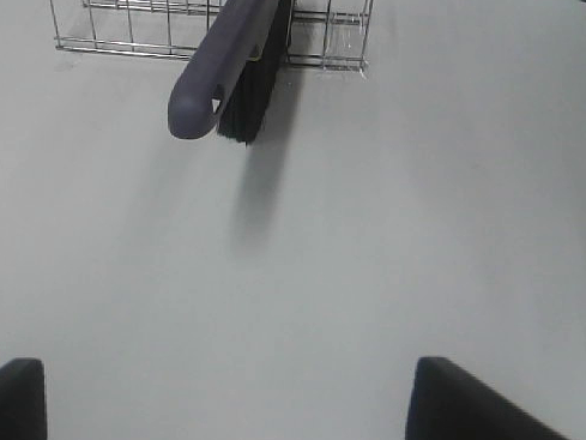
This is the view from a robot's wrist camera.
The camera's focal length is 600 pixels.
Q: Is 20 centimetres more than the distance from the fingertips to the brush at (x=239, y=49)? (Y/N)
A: N
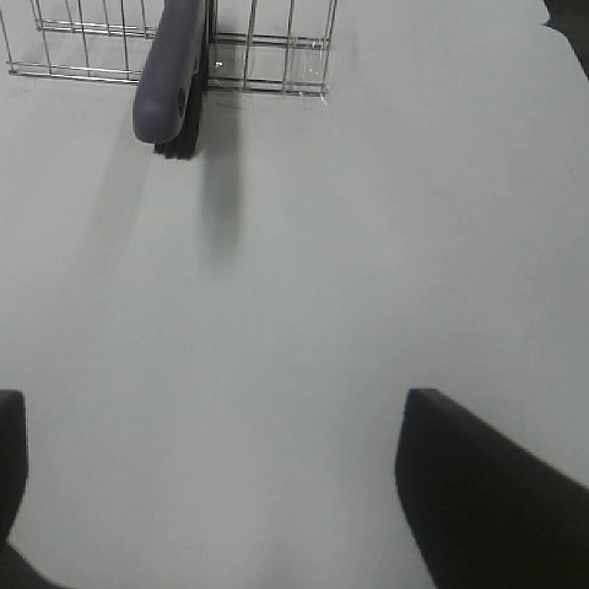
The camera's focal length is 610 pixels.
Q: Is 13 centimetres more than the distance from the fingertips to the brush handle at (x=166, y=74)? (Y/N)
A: N
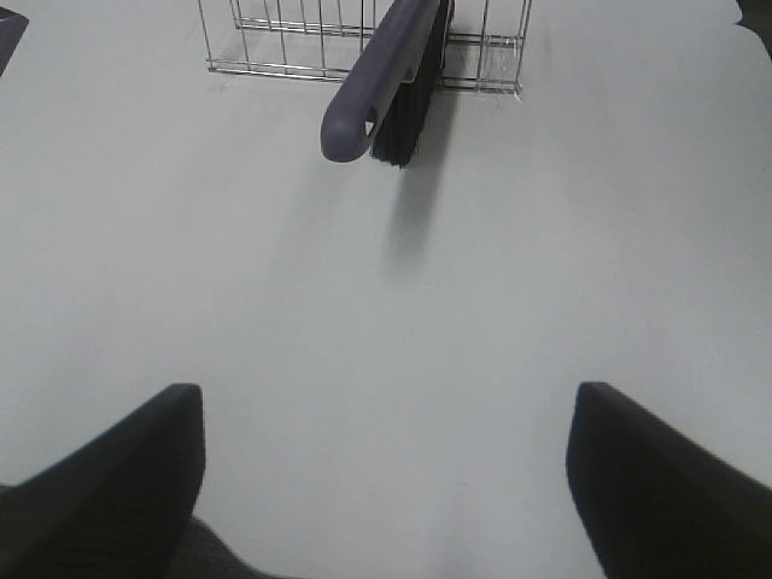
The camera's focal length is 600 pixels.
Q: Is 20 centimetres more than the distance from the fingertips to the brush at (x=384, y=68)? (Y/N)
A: N
